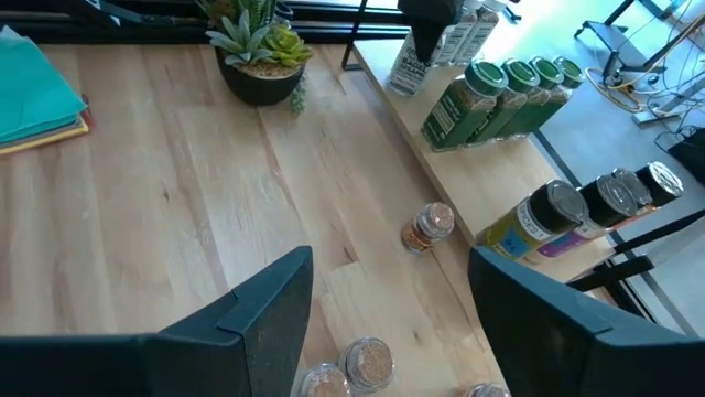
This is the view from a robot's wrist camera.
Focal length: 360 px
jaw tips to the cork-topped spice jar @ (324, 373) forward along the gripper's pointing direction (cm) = 9.8
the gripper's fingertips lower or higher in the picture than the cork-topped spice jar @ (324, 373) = higher
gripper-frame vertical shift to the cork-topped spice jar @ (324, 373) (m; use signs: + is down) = +0.149
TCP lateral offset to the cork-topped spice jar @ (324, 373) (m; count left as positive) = +0.035
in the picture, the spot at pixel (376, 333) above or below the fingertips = below
